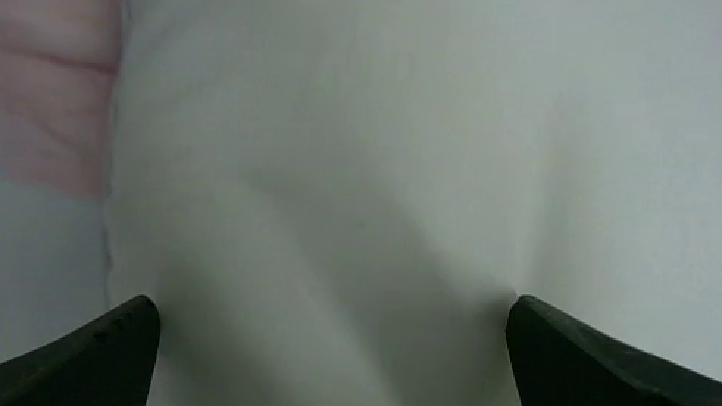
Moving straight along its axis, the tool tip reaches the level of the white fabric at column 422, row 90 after 0.05 meters.
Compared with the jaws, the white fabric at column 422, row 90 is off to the right.
